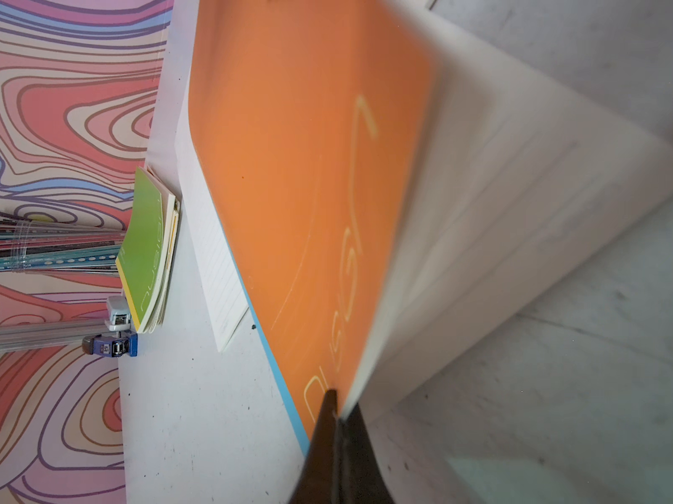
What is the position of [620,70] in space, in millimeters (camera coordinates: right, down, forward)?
(61, -37, 60)

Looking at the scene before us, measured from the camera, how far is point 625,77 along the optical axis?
59 millimetres

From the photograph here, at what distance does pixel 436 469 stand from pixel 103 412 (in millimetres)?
732

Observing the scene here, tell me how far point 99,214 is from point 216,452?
1.736ft

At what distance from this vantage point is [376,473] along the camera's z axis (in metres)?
0.06

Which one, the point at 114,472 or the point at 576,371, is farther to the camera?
the point at 114,472

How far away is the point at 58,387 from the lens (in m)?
0.57

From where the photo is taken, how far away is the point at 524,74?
73 millimetres

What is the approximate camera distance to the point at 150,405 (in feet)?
1.19

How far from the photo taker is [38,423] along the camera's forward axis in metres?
0.52

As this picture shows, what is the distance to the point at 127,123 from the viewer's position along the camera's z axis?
1.530ft

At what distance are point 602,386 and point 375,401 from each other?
0.219 feet

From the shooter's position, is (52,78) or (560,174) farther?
(52,78)

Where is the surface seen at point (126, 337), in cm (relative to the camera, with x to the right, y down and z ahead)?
(-33.7, 12.9, 45.5)

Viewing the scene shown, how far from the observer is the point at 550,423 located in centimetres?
6.8

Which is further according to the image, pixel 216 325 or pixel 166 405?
pixel 166 405

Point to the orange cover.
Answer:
(312, 174)

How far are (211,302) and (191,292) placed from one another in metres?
0.05
